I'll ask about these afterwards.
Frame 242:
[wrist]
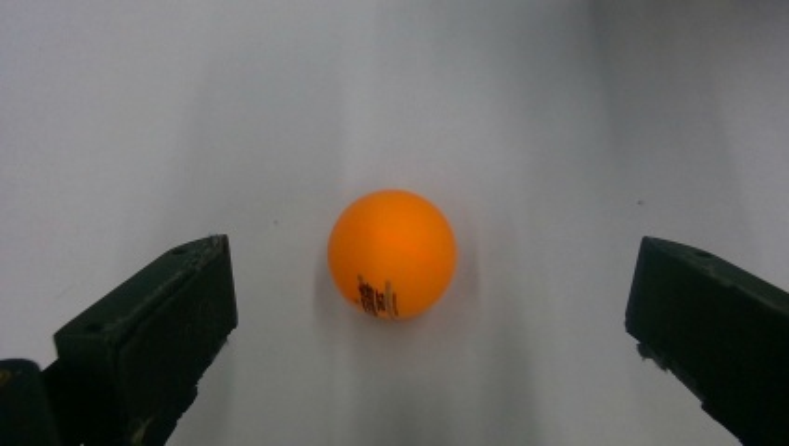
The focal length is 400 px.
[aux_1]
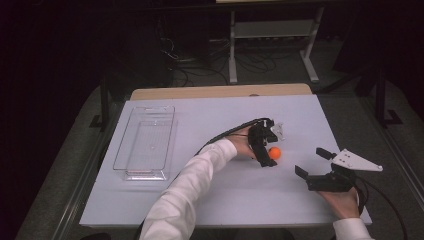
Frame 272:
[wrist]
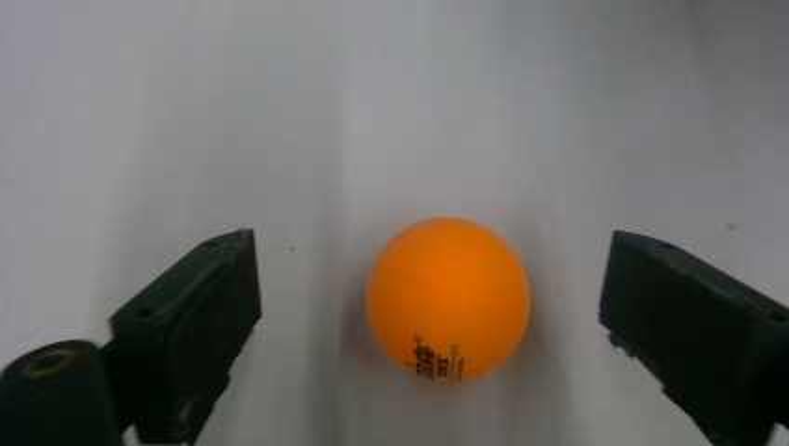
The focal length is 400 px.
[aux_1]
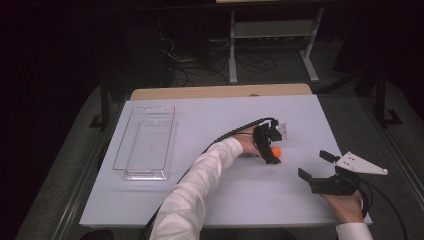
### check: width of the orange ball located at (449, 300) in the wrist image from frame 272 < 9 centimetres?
yes

